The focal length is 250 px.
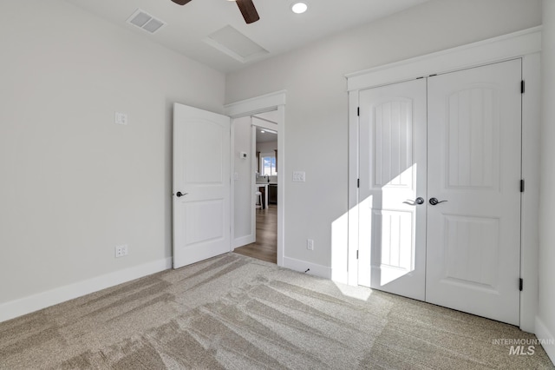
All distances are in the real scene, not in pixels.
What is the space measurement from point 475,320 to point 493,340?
25 centimetres

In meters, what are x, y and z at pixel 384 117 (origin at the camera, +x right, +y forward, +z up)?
(1.09, 2.49, 0.68)

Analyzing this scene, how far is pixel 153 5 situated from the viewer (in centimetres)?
237

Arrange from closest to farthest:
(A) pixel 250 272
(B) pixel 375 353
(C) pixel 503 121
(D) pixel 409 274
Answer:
(B) pixel 375 353, (C) pixel 503 121, (D) pixel 409 274, (A) pixel 250 272

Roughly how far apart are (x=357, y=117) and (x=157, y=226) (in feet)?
8.90

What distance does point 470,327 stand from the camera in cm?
191

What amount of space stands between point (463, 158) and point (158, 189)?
128 inches

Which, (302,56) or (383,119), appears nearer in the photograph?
(383,119)

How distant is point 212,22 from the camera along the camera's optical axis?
2605mm

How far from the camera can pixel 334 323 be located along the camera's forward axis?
196 centimetres

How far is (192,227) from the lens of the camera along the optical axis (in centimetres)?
332

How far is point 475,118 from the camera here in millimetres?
2057

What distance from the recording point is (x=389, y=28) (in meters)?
2.47

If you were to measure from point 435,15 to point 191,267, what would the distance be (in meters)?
3.78

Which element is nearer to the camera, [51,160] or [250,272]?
[51,160]

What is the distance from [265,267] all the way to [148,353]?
1.71 metres

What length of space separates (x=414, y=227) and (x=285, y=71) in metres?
2.39

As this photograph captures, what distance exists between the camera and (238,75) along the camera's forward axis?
374cm

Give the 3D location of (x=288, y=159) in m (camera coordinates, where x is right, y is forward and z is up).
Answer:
(0.14, 3.17, 0.33)

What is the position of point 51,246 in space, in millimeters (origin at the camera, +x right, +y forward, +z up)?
(-2081, 2262, -563)

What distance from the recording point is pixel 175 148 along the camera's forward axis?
10.2ft

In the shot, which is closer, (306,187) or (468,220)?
(468,220)

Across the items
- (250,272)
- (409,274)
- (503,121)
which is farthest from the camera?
(250,272)
